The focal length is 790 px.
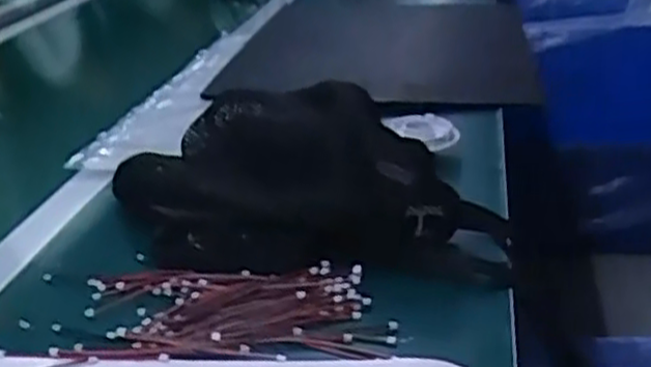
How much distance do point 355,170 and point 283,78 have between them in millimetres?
572

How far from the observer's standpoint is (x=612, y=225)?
2123mm

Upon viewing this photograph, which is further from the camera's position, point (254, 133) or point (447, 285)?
point (254, 133)

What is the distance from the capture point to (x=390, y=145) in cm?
53.9

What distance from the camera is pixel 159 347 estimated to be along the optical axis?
45.4 cm

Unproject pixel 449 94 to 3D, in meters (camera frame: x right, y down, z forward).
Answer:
(0.159, -0.113, 1.013)

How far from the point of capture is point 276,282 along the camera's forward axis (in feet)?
1.649

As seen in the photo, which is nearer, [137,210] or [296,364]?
[296,364]

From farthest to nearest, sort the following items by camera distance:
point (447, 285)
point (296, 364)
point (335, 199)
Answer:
point (335, 199) → point (447, 285) → point (296, 364)

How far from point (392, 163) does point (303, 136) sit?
71 millimetres

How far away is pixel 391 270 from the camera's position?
0.518 metres

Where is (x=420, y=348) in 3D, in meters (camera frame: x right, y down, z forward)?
(0.055, 0.096, 0.458)

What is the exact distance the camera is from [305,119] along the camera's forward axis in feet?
1.796

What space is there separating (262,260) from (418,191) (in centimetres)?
11.8

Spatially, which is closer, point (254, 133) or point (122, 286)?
point (122, 286)

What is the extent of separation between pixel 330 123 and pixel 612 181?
1771mm

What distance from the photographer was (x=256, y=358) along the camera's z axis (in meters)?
0.446

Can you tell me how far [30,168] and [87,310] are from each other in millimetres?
1018

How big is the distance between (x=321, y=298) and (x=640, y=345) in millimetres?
866

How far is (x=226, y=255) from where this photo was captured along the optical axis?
0.555 meters

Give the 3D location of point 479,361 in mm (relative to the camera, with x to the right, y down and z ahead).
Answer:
(93, 107, 474)

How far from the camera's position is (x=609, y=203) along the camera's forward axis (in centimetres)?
211.2

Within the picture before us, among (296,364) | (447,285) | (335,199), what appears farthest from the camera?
(335,199)
